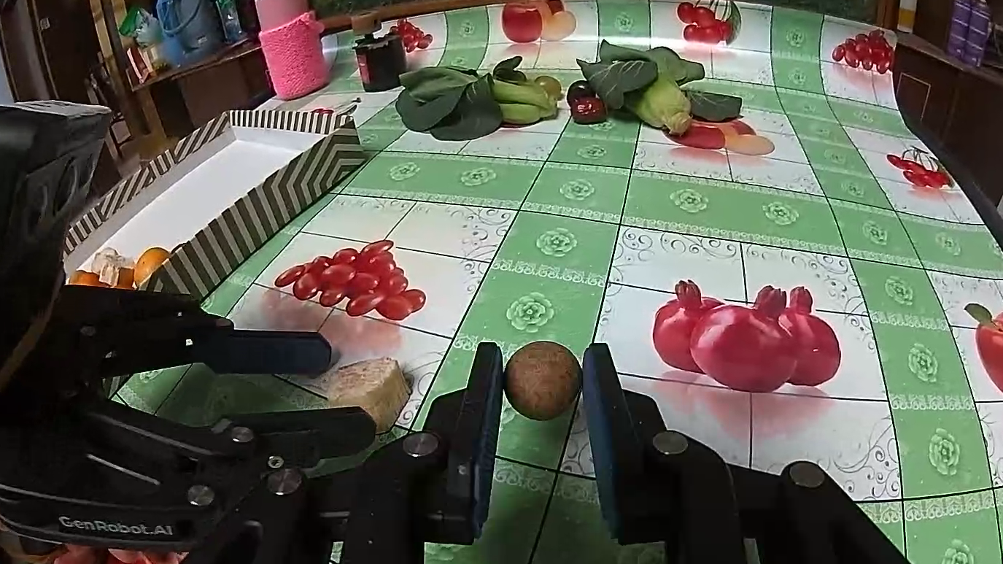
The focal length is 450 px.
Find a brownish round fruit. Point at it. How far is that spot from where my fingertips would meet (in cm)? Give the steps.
Where the fingertips would meet: pixel (537, 365), depth ≈ 12.9 cm
Brownish round fruit: pixel (544, 376), depth ≈ 11.2 cm
Ahead = object depth − fingertip depth = 11.2 − 12.9 = -1.7 cm
Right of the fingertips ≈ 0.2 cm
Down from the fingertips ≈ -0.2 cm
Total distance = √(ahead² + right² + down²) = √((-1.7)² + 0.2² + (-0.2)²) = 1.7 cm
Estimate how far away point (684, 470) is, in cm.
6.6
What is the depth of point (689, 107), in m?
0.315
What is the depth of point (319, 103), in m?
0.469
